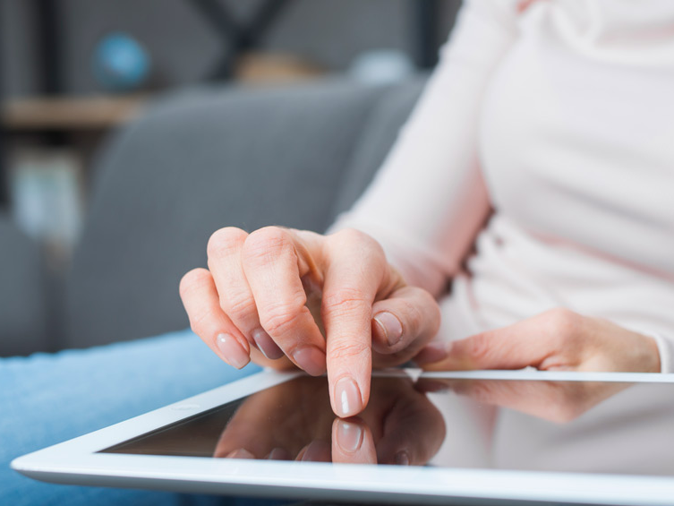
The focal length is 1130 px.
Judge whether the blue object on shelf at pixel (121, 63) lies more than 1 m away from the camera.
yep

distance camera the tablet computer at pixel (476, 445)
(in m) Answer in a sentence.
The depth is 0.329 m.

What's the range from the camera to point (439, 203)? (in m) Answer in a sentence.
Point (439, 203) sits about 0.573 m away.

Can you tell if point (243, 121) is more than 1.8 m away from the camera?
nope

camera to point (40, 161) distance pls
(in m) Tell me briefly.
Around 1.834 m.

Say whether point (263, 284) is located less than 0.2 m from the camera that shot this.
nope

